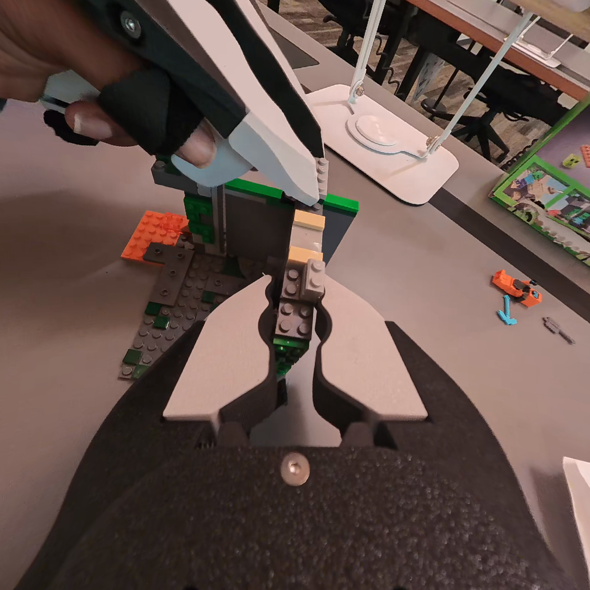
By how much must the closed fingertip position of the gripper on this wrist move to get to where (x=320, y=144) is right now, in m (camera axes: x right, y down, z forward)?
(0.015, -0.080, 0.001)

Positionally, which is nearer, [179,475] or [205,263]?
[179,475]

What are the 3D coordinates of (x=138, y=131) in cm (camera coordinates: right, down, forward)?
(-6.0, -6.3, 9.5)

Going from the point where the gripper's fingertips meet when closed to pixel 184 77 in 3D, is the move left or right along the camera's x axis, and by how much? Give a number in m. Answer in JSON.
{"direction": "left", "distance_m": 0.036}

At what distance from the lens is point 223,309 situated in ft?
0.329

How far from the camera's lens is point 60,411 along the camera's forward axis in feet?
0.440

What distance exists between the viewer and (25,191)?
19.0 centimetres

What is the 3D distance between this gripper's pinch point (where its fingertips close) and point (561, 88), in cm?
151.5

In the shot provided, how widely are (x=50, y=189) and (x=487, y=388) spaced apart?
15.00 inches

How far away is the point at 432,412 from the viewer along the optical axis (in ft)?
0.209

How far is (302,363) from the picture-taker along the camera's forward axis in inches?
6.90

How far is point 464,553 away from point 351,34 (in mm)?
2640

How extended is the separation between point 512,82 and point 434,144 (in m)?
1.440

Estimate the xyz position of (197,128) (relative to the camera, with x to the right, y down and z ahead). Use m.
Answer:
(-0.041, -0.070, 0.103)

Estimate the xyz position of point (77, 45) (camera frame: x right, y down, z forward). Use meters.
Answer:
(-0.072, -0.082, 0.082)

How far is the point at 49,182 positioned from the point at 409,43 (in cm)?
426.8

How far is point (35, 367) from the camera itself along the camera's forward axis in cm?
14.0

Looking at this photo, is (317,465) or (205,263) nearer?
(317,465)

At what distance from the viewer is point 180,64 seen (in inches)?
3.04

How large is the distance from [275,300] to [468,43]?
197.2 centimetres

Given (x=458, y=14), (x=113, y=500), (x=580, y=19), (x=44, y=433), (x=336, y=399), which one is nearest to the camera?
(x=113, y=500)

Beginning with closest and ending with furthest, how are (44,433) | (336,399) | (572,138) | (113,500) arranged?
(113,500), (336,399), (44,433), (572,138)

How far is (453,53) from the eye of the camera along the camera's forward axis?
46.23 inches

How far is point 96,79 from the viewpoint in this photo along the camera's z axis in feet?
0.288

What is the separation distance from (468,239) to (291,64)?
1.250ft

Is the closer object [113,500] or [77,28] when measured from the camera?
[113,500]

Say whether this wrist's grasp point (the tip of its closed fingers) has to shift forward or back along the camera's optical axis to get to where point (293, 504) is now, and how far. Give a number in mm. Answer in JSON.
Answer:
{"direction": "back", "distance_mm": 99}
